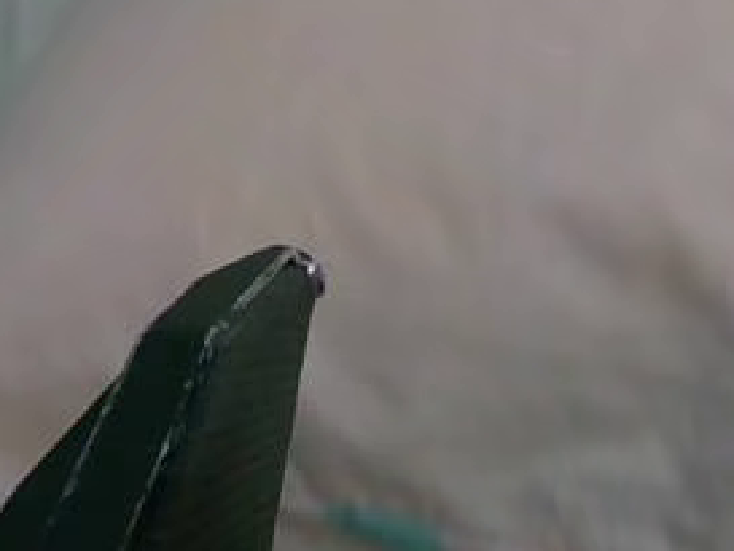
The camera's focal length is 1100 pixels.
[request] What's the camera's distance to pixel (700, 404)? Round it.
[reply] 27 cm
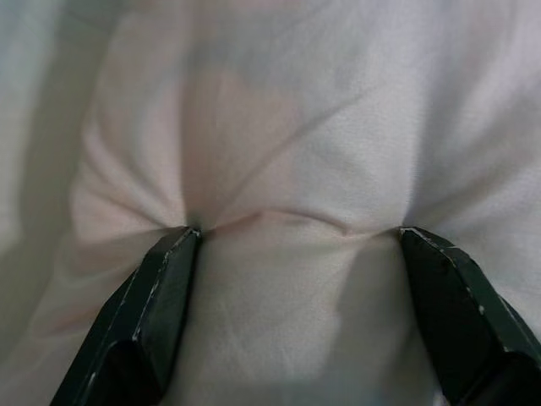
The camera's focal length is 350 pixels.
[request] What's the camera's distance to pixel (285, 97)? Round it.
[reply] 9 cm
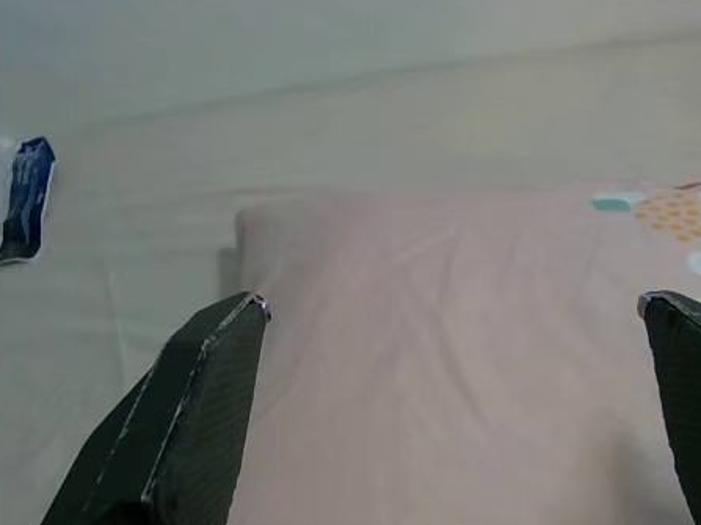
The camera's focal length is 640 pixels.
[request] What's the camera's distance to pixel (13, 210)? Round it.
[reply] 72 cm
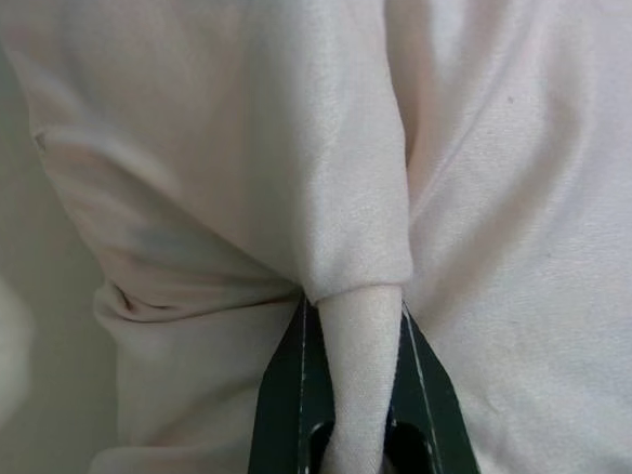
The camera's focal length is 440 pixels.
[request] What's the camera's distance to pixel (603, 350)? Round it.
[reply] 9 cm
